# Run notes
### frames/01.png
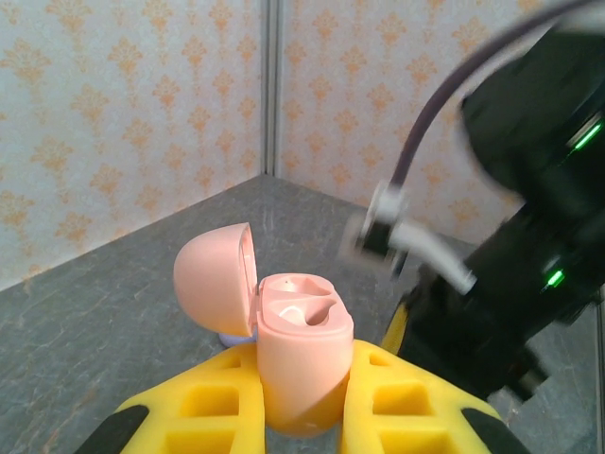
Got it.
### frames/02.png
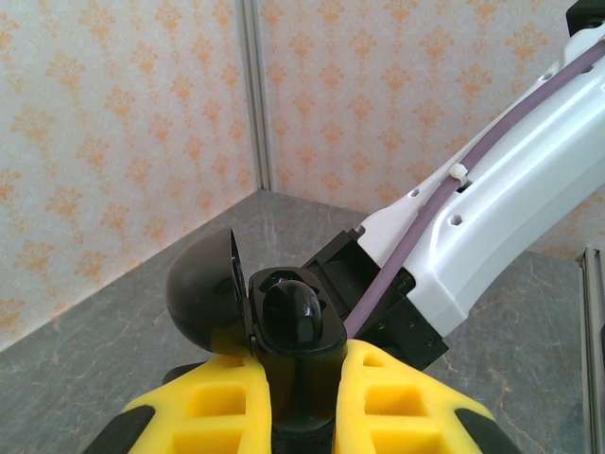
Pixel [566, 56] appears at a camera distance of 19.5cm.
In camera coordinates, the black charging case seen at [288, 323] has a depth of 7.8cm.
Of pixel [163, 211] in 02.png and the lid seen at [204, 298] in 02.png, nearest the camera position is the lid seen at [204, 298] in 02.png.
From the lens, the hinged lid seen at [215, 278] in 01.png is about 7.1cm away.
